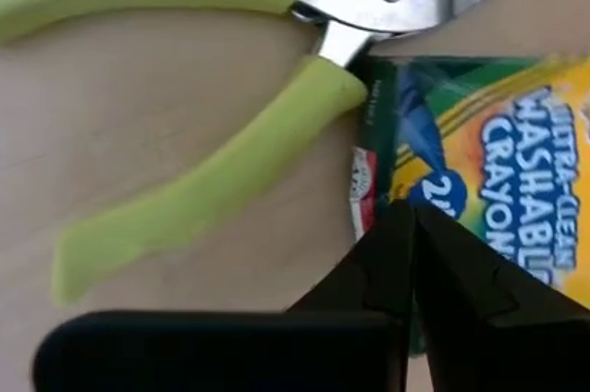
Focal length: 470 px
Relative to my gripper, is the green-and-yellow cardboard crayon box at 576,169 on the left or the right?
Right
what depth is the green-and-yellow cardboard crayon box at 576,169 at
12 cm
